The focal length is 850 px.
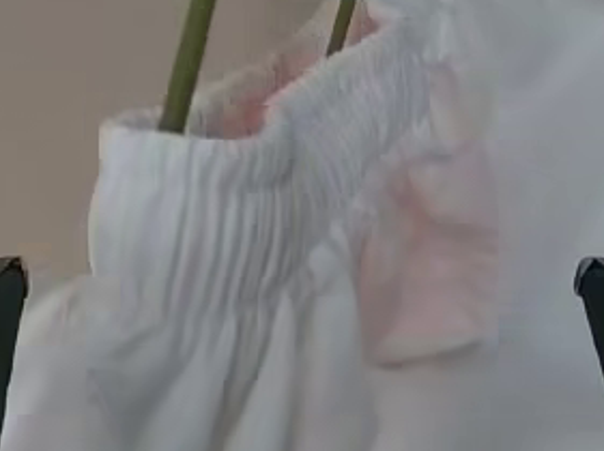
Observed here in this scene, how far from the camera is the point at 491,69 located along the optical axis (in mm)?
279

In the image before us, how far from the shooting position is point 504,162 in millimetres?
265

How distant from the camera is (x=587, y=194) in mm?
257

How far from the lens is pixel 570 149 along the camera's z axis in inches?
10.37

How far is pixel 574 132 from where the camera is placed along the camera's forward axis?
0.27 metres

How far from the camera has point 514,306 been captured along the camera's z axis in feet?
0.81

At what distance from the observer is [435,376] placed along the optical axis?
244 millimetres
